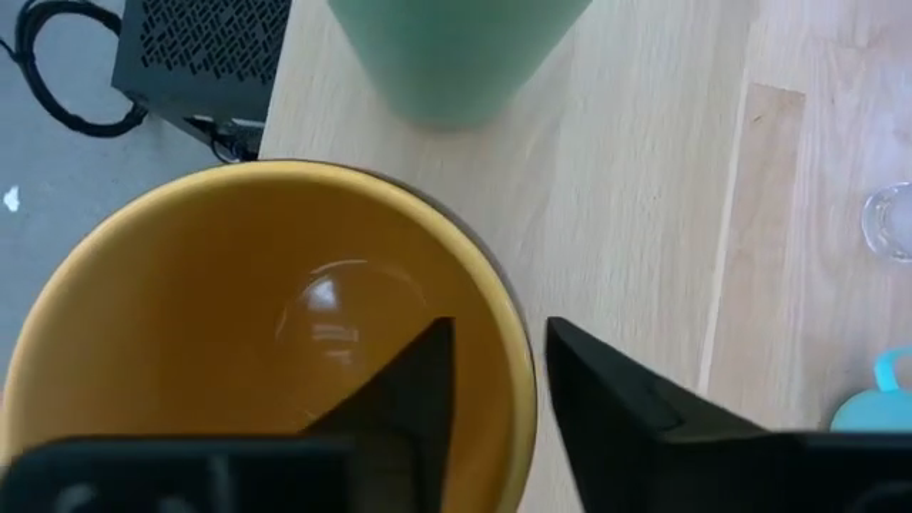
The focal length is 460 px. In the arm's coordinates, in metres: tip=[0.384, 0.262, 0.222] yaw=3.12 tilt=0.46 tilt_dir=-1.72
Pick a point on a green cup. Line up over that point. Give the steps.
Green cup: pixel (451, 52)
Where the gripper would land: (502, 341)
Error right in the picture ≈ -0.013 m
Error up in the picture ≈ 0.075 m
Picture right, in the arm's axes = (cos(yaw), sin(yaw)) = (cos(3.12), sin(3.12)) = (-1.000, 0.022)
Picture up, in the arm's axes = (-sin(yaw), cos(yaw)) = (-0.022, -1.000)
Move = error right × picture right + error up × picture up = -0.013 × (-1.000, 0.022) + 0.075 × (-0.022, -1.000) = (0.011, -0.075) m
New position = tip + move = (0.384, 0.262) + (0.011, -0.075) = (0.395, 0.187) m
Length of the move = √(0.011² + (-0.075)²) = 0.076 m
Lined up before the move (within 0.02 m)? 0.076 ≥ 0.02, so no
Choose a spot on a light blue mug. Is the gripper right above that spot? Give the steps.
Light blue mug: pixel (875, 411)
Where the gripper would land: (502, 341)
Error right in the picture ≈ 0.290 m
Error up in the picture ≈ -0.062 m
Picture right, in the arm's axes = (cos(yaw), sin(yaw)) = (cos(3.12), sin(3.12)) = (-1.000, 0.022)
Picture up, in the arm's axes = (-sin(yaw), cos(yaw)) = (-0.022, -1.000)
Move = error right × picture right + error up × picture up = 0.290 × (-1.000, 0.022) + (-0.062) × (-0.022, -1.000) = (-0.289, 0.068) m
New position = tip + move = (0.384, 0.262) + (-0.289, 0.068) = (0.095, 0.330) m
Length of the move = √((-0.289)² + 0.068²) = 0.297 m
Lined up (within 0.02 m)? 0.297 ≥ 0.02, so no
